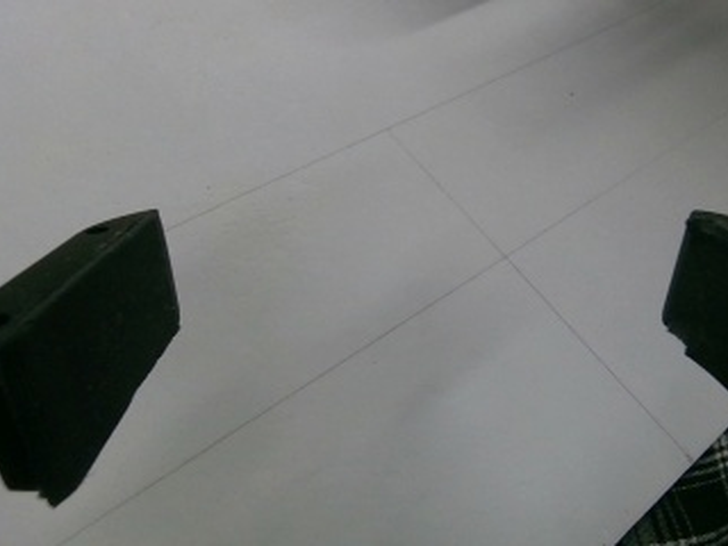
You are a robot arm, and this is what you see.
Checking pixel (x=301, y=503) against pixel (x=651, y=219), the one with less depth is pixel (x=301, y=503).
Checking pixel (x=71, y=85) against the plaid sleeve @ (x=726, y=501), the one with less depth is the plaid sleeve @ (x=726, y=501).
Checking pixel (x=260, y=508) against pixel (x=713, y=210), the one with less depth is pixel (x=260, y=508).
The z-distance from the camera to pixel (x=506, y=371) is 19.6 cm.
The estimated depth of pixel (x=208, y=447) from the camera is 17.8 cm.
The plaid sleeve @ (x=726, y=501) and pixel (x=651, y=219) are 12.8 cm apart.
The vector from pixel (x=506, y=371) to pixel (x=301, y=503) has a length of 9.2 cm.
